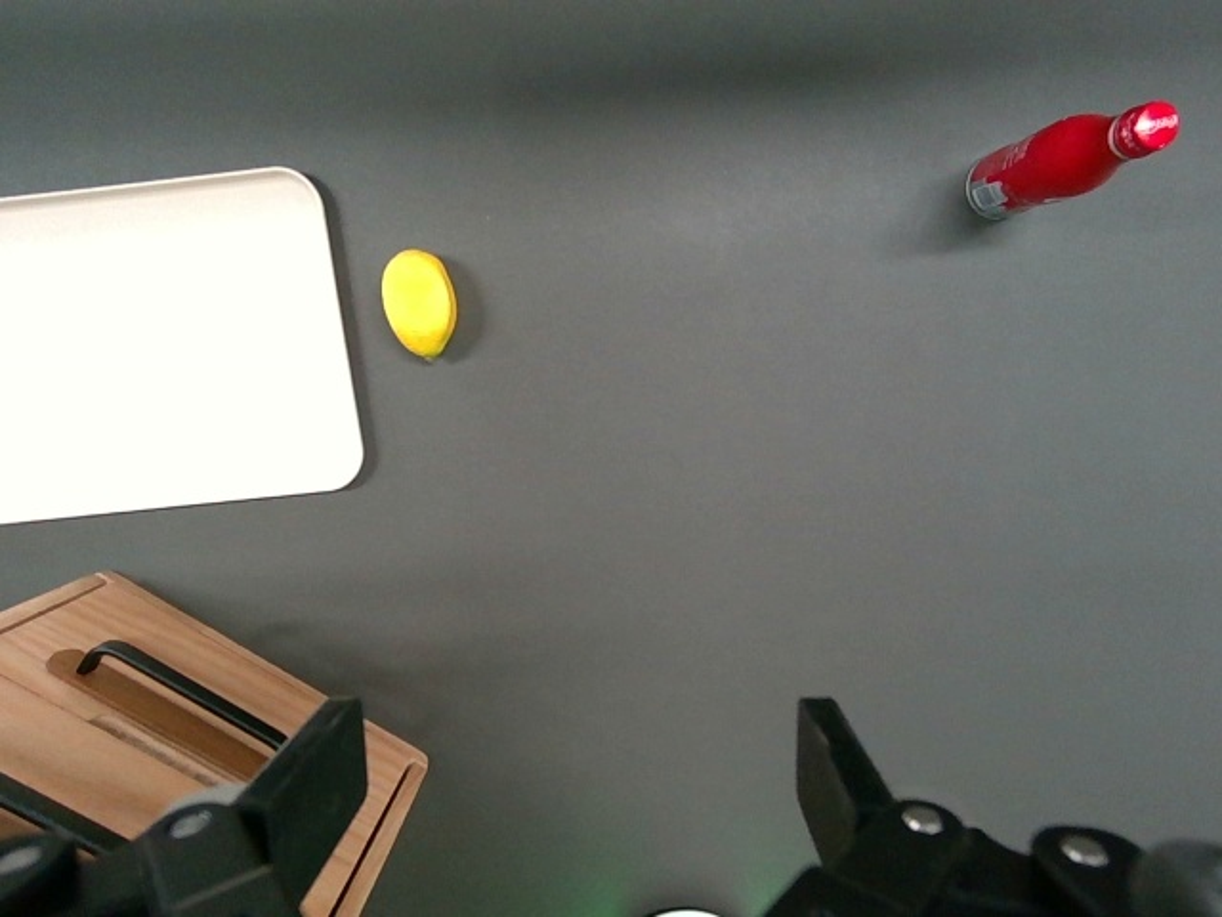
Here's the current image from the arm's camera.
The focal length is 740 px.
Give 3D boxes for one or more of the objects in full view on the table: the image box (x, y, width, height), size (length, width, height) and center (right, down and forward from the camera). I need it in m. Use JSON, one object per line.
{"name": "red bottle", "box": [966, 101, 214, 119], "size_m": [0.042, 0.042, 0.194], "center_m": [0.295, -0.200, 0.504]}
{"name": "yellow lemon", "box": [382, 250, 74, 109], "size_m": [0.081, 0.052, 0.042], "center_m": [-0.150, -0.125, 0.596]}

